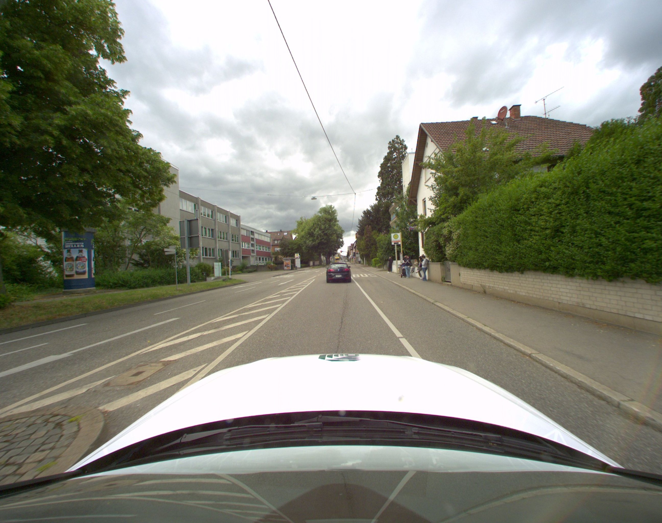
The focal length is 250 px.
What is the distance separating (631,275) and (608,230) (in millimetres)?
867

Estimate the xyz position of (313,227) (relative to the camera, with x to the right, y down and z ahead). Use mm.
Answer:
(-6068, -8797, 68056)

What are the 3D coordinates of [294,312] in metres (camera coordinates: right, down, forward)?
(-1.15, 1.45, 6.99)

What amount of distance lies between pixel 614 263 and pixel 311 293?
890 cm

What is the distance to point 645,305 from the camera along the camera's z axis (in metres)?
4.10

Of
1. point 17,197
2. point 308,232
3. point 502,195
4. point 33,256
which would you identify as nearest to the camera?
point 502,195

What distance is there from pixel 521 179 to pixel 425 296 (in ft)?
15.0

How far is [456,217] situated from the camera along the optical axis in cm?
1011

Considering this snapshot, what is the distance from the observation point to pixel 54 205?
33.4ft

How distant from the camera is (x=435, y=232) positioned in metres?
12.3

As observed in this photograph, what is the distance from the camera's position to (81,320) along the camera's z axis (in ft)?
26.1

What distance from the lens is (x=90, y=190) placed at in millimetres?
10499

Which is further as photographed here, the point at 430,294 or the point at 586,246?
the point at 430,294

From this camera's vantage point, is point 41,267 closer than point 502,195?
No

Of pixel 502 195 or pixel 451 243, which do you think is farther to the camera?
pixel 451 243

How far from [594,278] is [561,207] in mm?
1510

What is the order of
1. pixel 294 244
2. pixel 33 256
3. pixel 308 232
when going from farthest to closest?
pixel 294 244 → pixel 308 232 → pixel 33 256

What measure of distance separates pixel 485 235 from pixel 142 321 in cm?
1067

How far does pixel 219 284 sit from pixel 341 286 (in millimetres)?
11166

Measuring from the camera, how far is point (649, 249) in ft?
12.3

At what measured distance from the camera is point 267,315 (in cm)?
669

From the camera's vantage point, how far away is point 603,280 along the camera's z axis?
4.75m

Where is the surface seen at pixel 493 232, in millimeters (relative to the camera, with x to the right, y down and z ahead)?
(4717, -810, 7429)
